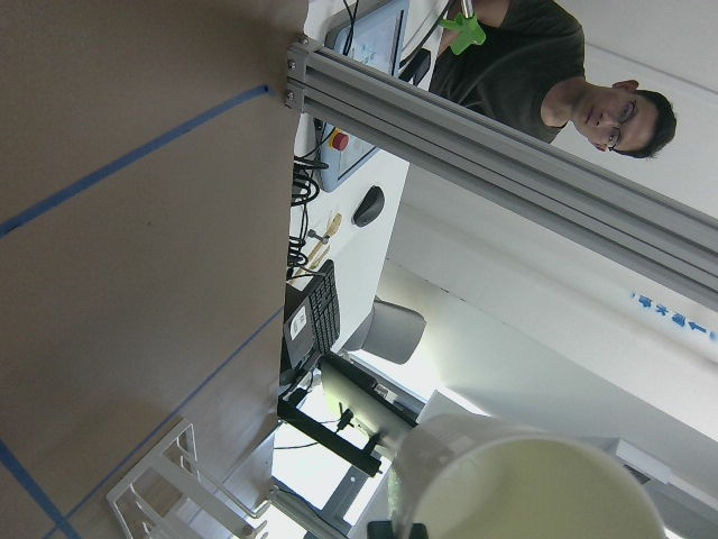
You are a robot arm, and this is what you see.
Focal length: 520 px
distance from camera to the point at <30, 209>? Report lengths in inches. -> Around 13.7 in.
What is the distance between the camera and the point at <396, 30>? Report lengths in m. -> Around 0.875 m.
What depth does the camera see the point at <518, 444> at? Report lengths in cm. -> Around 22.2 cm.
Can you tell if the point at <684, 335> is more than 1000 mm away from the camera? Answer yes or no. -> Yes.
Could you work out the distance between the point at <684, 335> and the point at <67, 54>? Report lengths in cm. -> Around 254.5 cm.
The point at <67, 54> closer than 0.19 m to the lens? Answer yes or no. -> No.
